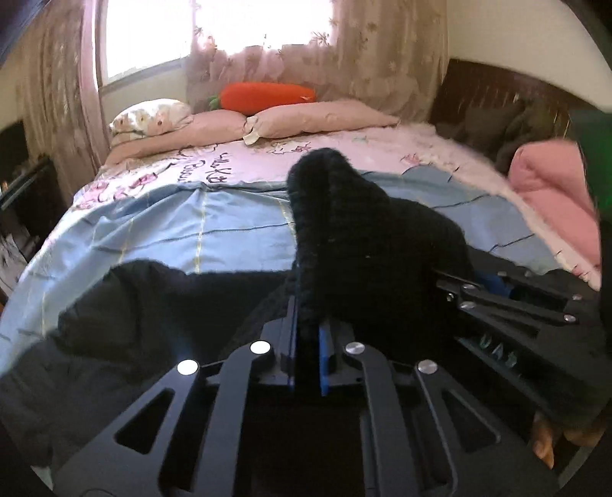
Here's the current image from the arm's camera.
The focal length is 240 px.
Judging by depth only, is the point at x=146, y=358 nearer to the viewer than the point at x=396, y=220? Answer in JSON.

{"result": false}

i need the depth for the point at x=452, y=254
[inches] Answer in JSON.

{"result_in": 5.4}

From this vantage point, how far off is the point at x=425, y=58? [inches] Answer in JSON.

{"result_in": 39.8}

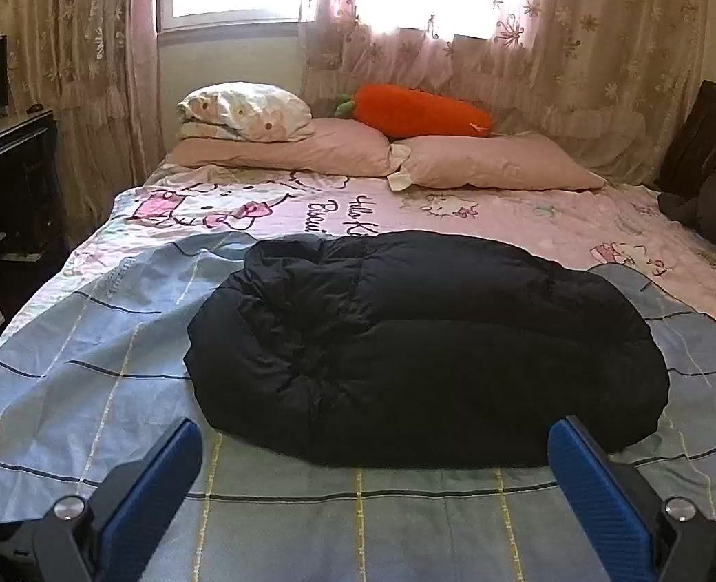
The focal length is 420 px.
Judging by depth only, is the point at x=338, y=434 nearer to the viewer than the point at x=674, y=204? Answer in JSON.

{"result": true}

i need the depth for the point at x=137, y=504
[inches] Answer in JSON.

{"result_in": 3.0}

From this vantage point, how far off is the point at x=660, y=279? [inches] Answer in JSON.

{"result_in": 31.1}

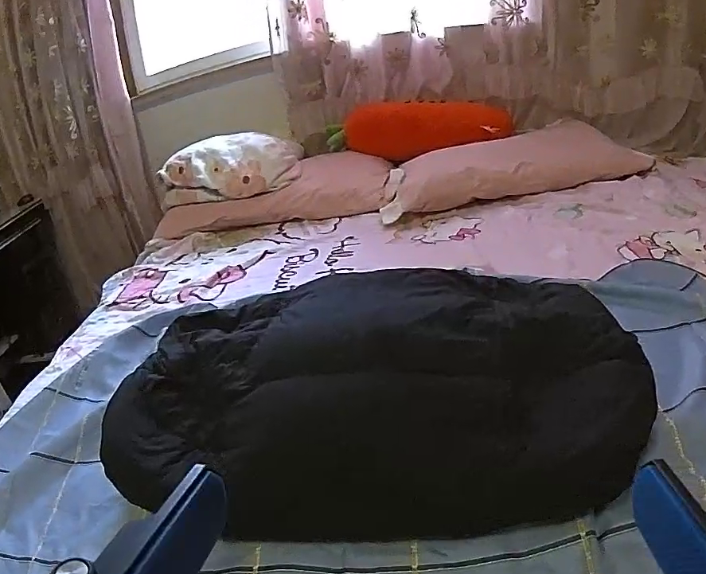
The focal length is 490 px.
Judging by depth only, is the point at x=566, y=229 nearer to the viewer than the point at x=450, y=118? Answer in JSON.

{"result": true}

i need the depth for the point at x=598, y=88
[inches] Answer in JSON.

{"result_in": 52.0}

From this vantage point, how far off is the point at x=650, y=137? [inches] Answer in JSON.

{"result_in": 52.1}

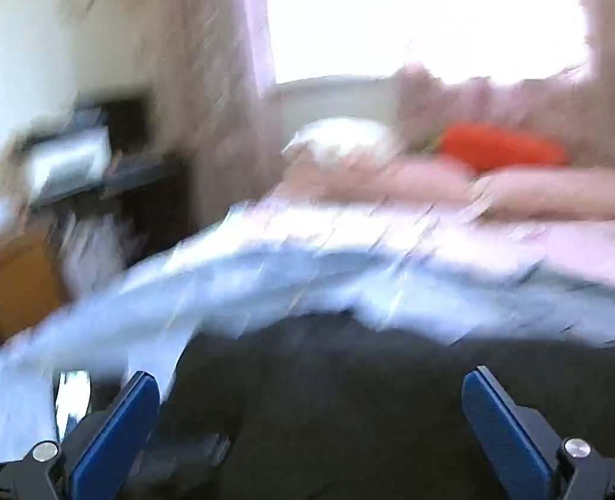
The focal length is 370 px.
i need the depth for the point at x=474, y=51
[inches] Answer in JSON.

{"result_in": 44.5}

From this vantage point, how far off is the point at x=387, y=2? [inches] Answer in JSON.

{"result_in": 46.2}

